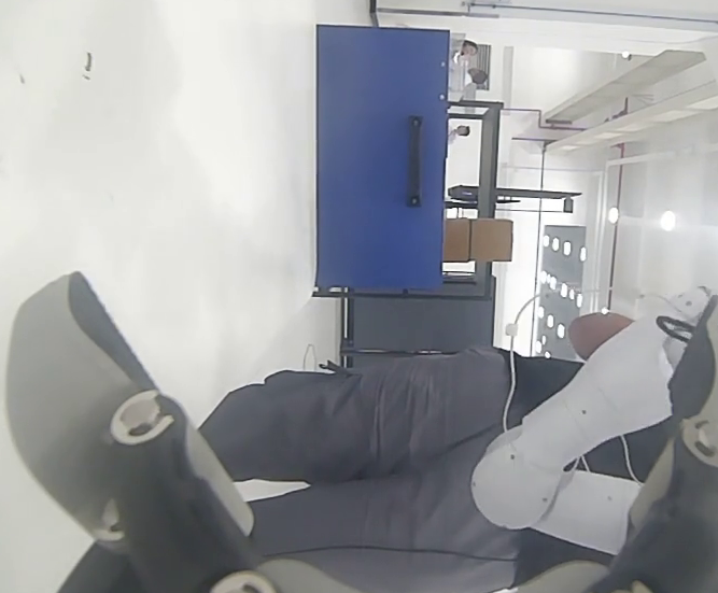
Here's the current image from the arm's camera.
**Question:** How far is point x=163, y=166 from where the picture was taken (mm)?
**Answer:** It's roughly 299 millimeters from the lens.

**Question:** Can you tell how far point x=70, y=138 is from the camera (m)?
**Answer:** Estimated at 0.220 meters.

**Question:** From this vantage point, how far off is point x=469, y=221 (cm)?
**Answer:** It's 96.2 centimeters away.

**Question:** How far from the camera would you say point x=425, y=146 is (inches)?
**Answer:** Approximately 30.7 inches.

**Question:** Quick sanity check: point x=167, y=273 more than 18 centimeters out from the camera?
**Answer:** Yes

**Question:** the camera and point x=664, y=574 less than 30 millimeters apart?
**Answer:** No

